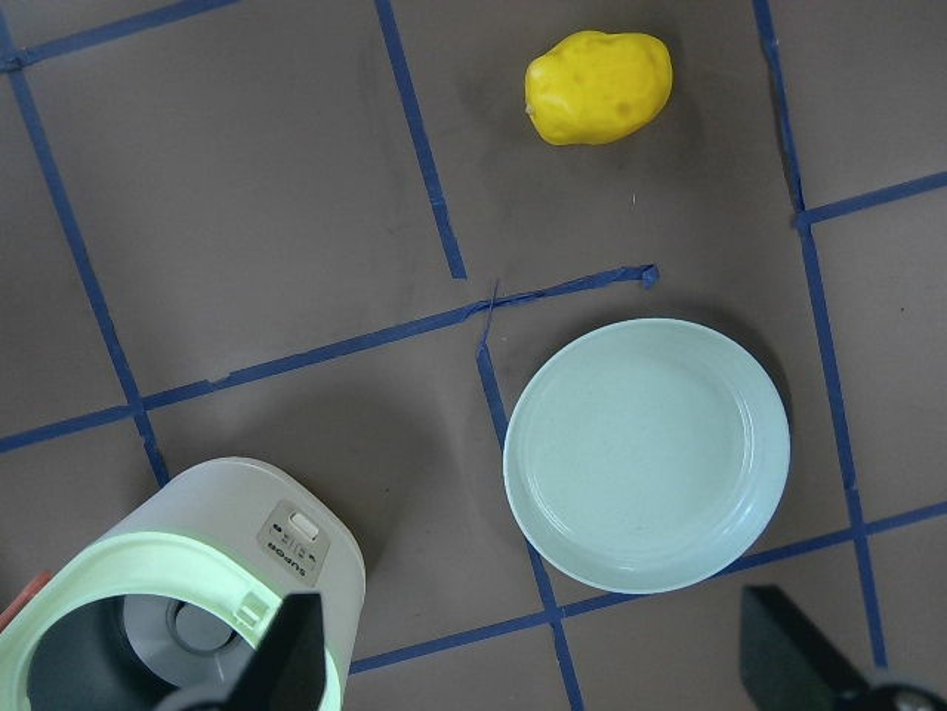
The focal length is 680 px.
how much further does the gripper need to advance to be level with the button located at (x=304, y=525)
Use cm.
Roughly 26.6 cm ahead of the tips.

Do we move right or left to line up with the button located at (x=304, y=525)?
I'd say left.

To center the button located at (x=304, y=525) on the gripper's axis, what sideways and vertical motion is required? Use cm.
You'd move 12.2 cm to the left and 7.3 cm down.

